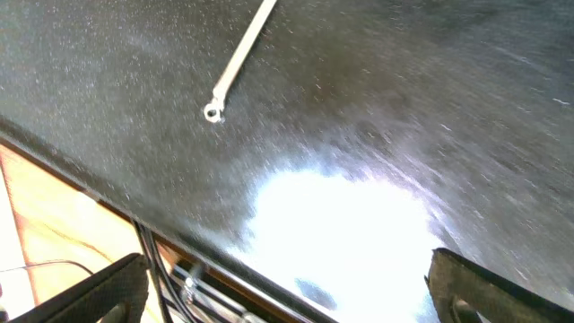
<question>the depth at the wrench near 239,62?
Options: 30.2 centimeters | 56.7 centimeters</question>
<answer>30.2 centimeters</answer>
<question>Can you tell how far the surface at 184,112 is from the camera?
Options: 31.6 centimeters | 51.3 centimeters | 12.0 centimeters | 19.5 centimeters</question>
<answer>31.6 centimeters</answer>
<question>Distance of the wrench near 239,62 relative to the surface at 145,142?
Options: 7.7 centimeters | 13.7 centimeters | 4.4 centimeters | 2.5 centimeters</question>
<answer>13.7 centimeters</answer>
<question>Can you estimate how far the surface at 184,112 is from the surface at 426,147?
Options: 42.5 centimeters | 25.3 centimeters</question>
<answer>25.3 centimeters</answer>
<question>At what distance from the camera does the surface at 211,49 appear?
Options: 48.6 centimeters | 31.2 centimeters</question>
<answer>31.2 centimeters</answer>
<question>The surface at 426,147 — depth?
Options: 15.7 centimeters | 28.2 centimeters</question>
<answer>28.2 centimeters</answer>
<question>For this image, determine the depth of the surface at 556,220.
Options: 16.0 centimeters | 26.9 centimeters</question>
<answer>26.9 centimeters</answer>
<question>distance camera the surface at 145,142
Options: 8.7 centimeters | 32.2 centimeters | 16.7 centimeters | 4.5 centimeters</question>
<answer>32.2 centimeters</answer>
